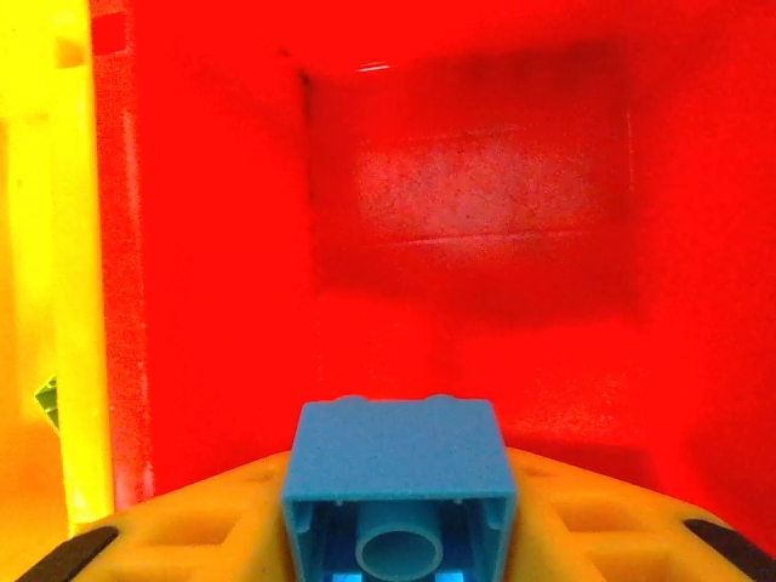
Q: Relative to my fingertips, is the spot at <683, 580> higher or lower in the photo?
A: Lower.
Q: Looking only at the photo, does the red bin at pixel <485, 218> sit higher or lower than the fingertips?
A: Higher.
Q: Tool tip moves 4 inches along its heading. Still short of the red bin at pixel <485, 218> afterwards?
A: No.
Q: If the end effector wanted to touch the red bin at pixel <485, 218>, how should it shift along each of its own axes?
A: 1.1 inches to the right, 1.2 inches up, 2.7 inches forward.
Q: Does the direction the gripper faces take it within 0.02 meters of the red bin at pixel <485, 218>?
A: No.
